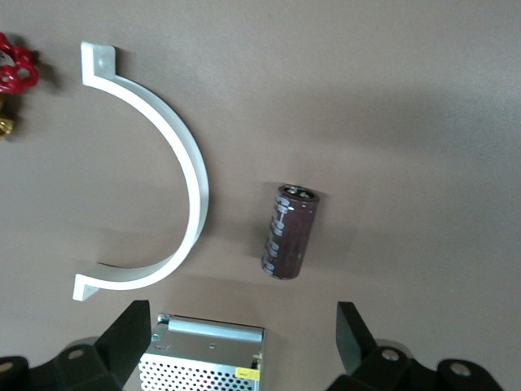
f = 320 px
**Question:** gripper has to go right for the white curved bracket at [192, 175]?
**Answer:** no

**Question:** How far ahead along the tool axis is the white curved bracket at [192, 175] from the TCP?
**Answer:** about 52 millimetres

